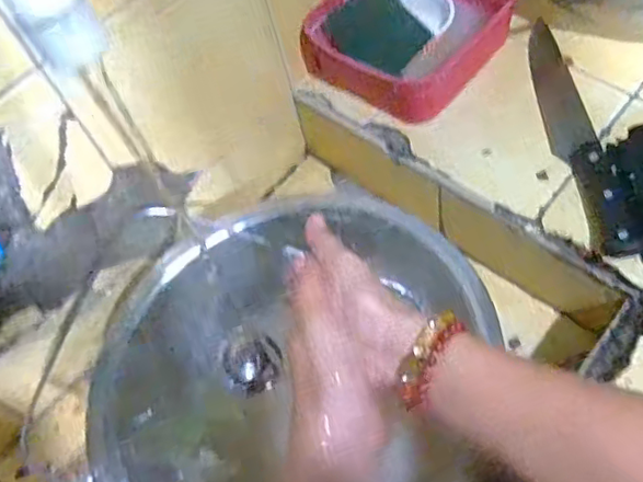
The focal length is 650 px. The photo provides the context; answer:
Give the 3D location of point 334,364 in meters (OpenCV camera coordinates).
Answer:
(0.009, 0.068, 0.361)

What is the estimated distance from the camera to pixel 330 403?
1.163 ft

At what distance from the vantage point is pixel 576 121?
0.607m

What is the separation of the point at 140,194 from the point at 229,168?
104mm

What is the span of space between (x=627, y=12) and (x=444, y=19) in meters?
0.187

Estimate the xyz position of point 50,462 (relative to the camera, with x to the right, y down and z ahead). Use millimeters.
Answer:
(-246, 205, 646)

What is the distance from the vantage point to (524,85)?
0.636 meters

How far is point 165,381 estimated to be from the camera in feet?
1.907

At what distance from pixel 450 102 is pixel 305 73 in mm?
151

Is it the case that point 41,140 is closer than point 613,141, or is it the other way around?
point 41,140

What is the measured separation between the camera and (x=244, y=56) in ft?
1.982

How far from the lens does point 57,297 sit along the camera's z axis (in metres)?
0.599

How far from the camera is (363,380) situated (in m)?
0.370

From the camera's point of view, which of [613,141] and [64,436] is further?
[64,436]

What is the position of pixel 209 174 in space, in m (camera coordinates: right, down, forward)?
(-0.105, -0.066, 0.656)

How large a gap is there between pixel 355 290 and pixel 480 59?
34.1cm

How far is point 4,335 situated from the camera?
582mm

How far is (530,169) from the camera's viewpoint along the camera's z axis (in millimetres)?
597

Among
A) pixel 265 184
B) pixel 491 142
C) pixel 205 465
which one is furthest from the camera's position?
pixel 265 184

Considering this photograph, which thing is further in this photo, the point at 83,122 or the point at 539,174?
the point at 539,174

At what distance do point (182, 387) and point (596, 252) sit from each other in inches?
14.87

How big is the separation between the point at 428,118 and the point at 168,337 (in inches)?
12.64

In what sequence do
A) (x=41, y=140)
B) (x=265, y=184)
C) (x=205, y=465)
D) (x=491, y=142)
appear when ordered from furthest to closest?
(x=265, y=184) > (x=491, y=142) > (x=205, y=465) > (x=41, y=140)
